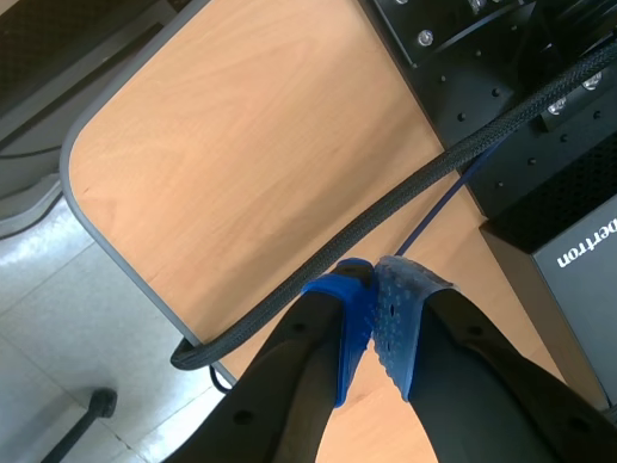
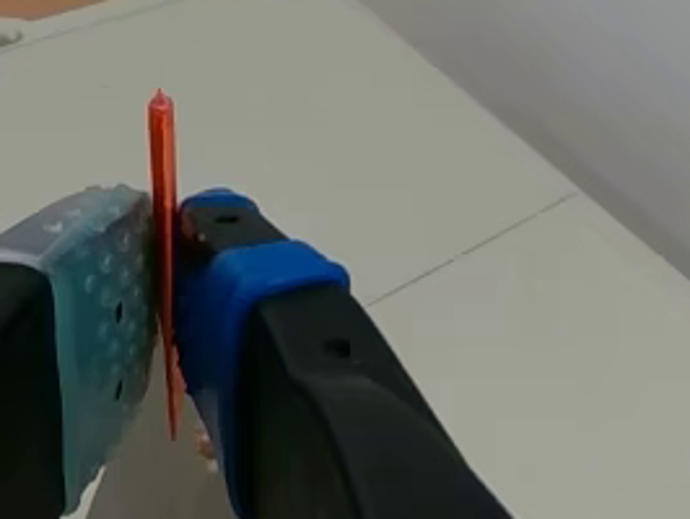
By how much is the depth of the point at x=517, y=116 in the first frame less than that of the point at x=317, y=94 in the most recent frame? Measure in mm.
315
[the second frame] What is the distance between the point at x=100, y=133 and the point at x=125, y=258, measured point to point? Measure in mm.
446
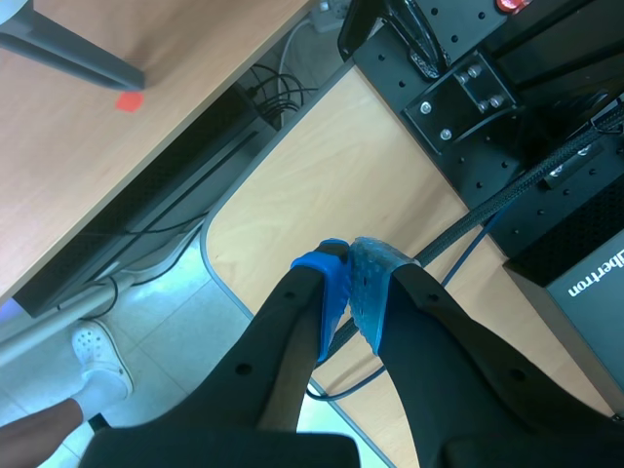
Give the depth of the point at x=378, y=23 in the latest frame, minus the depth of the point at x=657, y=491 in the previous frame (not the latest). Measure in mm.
-119
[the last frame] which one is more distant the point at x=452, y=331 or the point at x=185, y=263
point at x=185, y=263
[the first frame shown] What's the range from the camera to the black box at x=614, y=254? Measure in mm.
306
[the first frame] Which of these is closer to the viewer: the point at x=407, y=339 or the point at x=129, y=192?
point at x=407, y=339
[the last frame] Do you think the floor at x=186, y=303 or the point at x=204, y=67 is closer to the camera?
point at x=204, y=67
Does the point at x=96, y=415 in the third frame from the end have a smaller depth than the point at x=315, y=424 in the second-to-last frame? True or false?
false
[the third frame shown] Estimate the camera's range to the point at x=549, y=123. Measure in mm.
310
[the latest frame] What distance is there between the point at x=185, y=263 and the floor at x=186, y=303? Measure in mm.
129
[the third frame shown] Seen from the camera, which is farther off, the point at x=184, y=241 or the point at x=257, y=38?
point at x=184, y=241
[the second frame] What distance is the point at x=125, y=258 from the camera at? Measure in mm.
120
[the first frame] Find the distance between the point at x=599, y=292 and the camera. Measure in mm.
313
